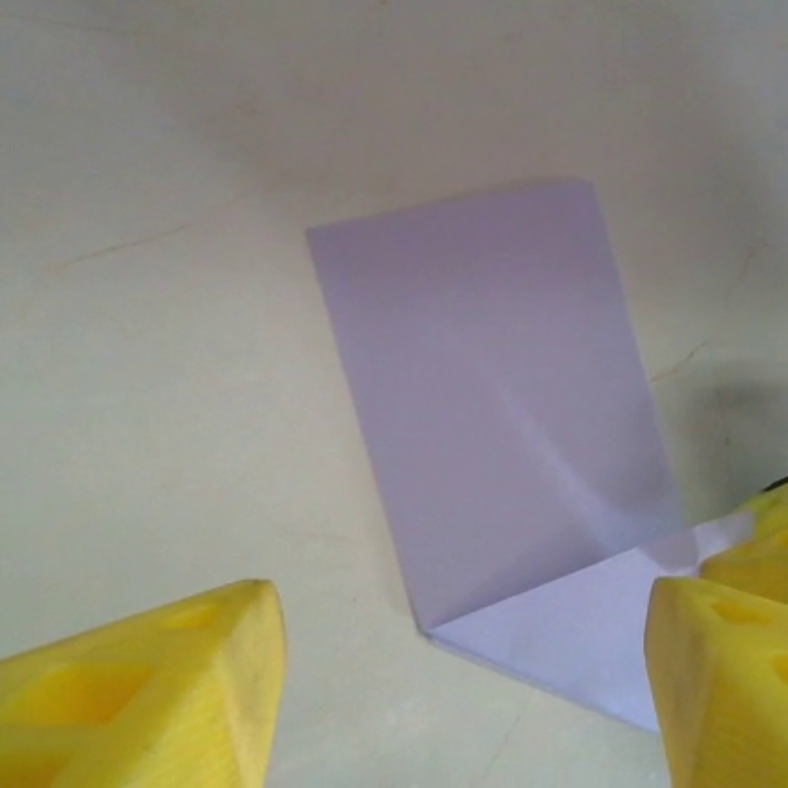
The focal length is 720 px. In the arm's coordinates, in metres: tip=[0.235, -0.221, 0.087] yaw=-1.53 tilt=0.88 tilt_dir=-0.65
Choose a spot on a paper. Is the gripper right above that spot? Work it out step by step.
Paper: at (481, 320)
Going straight down, the gripper lands at: (254, 566)
Error right in the image ≈ 0.059 m
Error up in the image ≈ 0.060 m
Image right, in the arm's axes = (cos(yaw), sin(yaw)) = (cos(-1.53), sin(-1.53)) = (0.041, -0.999)
Image up, in the arm's axes = (-sin(yaw), cos(yaw)) = (0.999, 0.041)
Move = error right × image right + error up × image up = 0.059 × (0.041, -0.999) + 0.060 × (0.999, 0.041) = (0.062, -0.056) m
Target = tip + move = (0.235, -0.221) + (0.062, -0.056) = (0.297, -0.277) m
Distance to move = √(0.062² + (-0.056)²) = 0.084 m
Lined up (within 0.02 m)? 0.084 ≥ 0.02, so no
